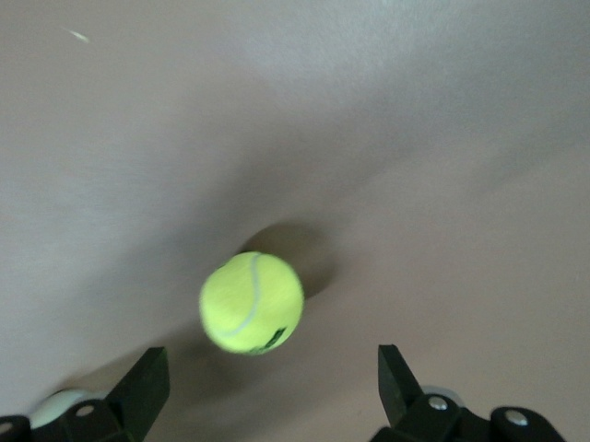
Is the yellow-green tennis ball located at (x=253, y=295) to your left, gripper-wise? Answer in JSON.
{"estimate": true}
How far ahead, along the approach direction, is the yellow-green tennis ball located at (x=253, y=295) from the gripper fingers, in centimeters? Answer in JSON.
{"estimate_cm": 5.7}
